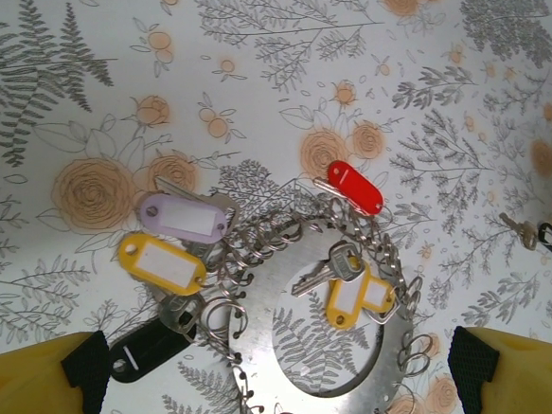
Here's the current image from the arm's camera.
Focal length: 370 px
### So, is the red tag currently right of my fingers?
yep

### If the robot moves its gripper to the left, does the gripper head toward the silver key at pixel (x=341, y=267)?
nope

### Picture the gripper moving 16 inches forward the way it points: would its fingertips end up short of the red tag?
nope

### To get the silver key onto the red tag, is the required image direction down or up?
up

